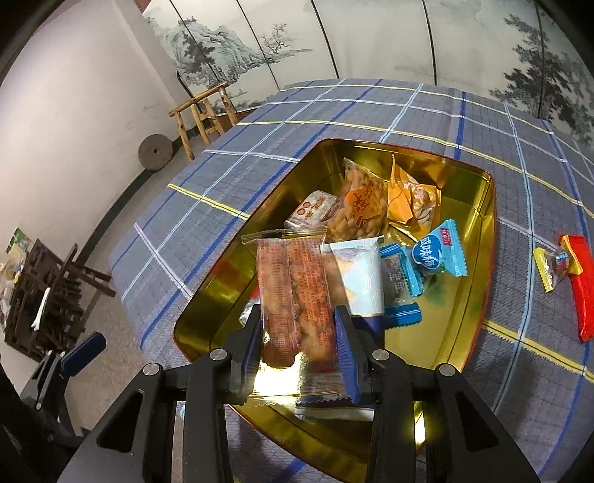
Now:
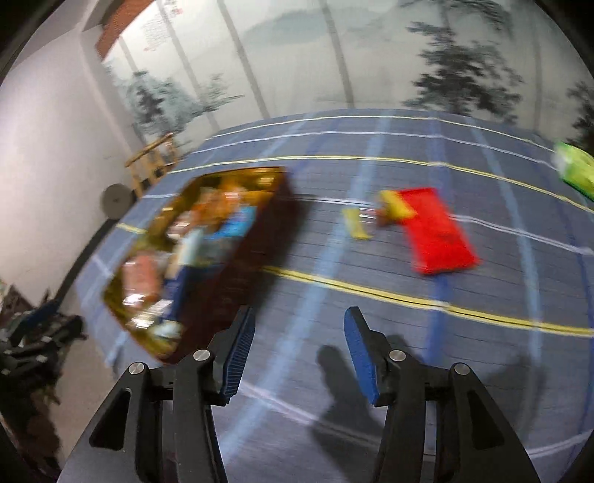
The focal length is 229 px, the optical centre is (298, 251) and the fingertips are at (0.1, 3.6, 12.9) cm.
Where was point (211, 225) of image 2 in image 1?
[372, 227]
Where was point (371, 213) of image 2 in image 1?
[553, 258]
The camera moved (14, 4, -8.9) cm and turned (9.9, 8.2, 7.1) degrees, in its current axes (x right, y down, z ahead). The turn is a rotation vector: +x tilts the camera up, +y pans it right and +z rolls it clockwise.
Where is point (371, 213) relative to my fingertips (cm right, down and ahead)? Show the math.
Same point in image 1: (553, 258)
Lens distortion: too large to triangulate
Depth ≈ 21.5 cm
Right of the camera ≈ 7.3 cm
Down from the camera ≈ -3.8 cm
Offset = (right, down, depth) - fingertips = (7.3, -3.8, 21.5) - (0.1, 3.6, 12.9) = (7.2, -7.4, 8.6) cm
Would the fingertips close on that exact spot? no
